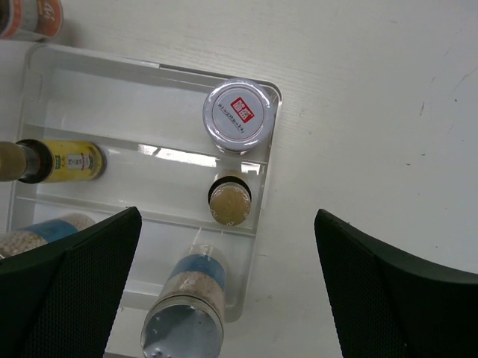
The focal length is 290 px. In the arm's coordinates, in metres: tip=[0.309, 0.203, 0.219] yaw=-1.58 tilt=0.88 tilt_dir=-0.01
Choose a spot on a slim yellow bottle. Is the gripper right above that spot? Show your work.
Slim yellow bottle: pixel (28, 160)
Spot straight below the gripper: (229, 207)
Offset right in the picture ≈ -0.154 m
Offset up in the picture ≈ 0.032 m
Picture right, in the arm's axes = (cos(yaw), sin(yaw)) = (cos(-1.58), sin(-1.58)) = (-0.009, -1.000)
Picture up, in the arm's axes = (-sin(yaw), cos(yaw)) = (1.000, -0.009)
Move = offset right × picture right + offset up × picture up = -0.154 × (-0.009, -1.000) + 0.032 × (1.000, -0.009) = (0.033, 0.154) m
Target = tip + move = (0.309, 0.203) + (0.033, 0.154) = (0.342, 0.357) m
Distance to move = √(0.033² + 0.154²) = 0.157 m
Lined up (within 0.02 m)? 0.157 ≥ 0.02, so no
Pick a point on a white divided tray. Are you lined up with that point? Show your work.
White divided tray: pixel (135, 107)
Spot straight below the gripper: (229, 207)
Offset right in the picture ≈ -0.115 m
Offset up in the picture ≈ 0.102 m
Picture right, in the arm's axes = (cos(yaw), sin(yaw)) = (cos(-1.58), sin(-1.58)) = (-0.009, -1.000)
Picture up, in the arm's axes = (-sin(yaw), cos(yaw)) = (1.000, -0.009)
Move = offset right × picture right + offset up × picture up = -0.115 × (-0.009, -1.000) + 0.102 × (1.000, -0.009) = (0.103, 0.114) m
Target = tip + move = (0.309, 0.203) + (0.103, 0.114) = (0.412, 0.317) m
Distance to move = √(0.103² + 0.114²) = 0.154 m
Lined up (within 0.02 m)? 0.154 ≥ 0.02, so no
